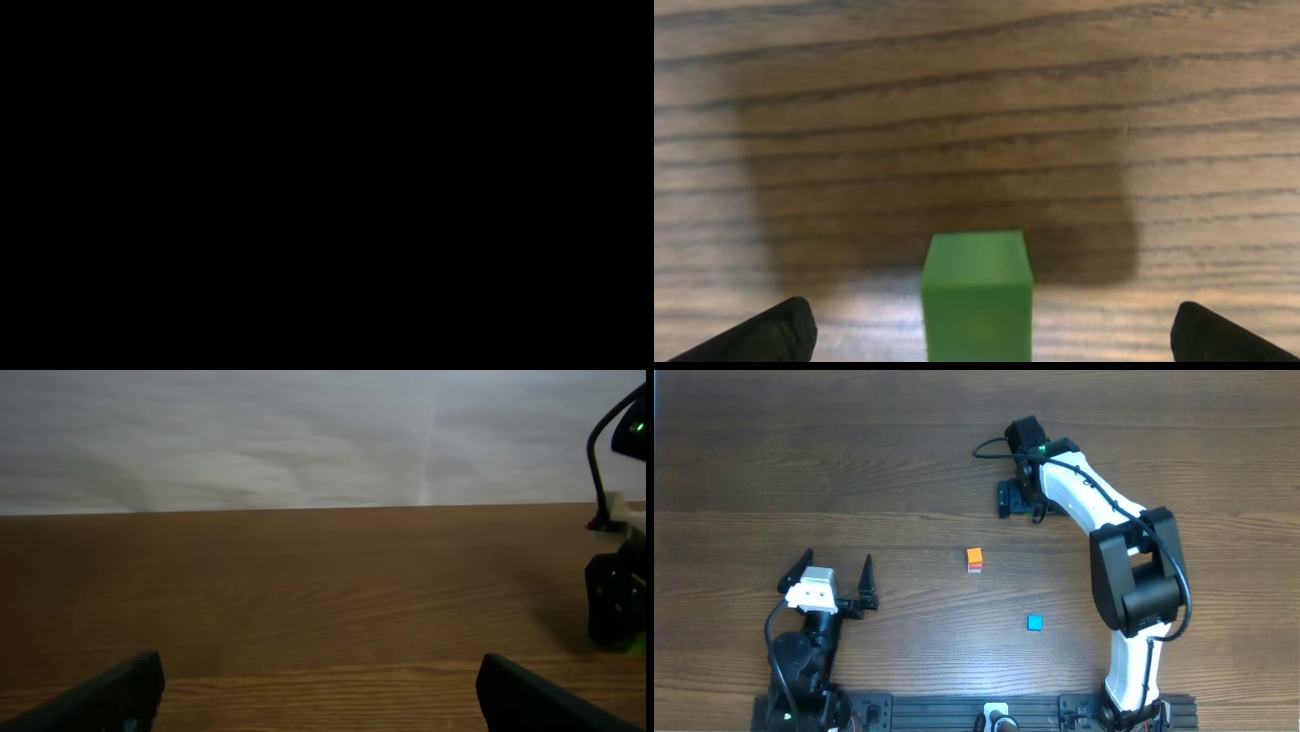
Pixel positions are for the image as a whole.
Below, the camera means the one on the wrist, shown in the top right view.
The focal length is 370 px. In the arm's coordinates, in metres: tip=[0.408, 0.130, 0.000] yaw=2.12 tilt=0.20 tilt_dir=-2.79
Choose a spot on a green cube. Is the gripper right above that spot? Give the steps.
Green cube: pixel (977, 299)
Going straight down, the gripper lands at: (992, 320)
Offset right in the image ≈ -0.004 m
Offset up in the image ≈ 0.012 m
Image right, in the arm's axes = (cos(yaw), sin(yaw)) = (cos(2.12), sin(2.12)) = (-0.522, 0.853)
Image up, in the arm's axes = (-sin(yaw), cos(yaw)) = (-0.853, -0.522)
Move = offset right × image right + offset up × image up = -0.004 × (-0.522, 0.853) + 0.012 × (-0.853, -0.522) = (-0.008, -0.010) m
New position = tip + move = (0.408, 0.130) + (-0.008, -0.010) = (0.400, 0.120) m
Distance to move = √((-0.008)² + (-0.010)²) = 0.013 m
Lined up (within 0.02 m)? 0.013 < 0.02, so yes
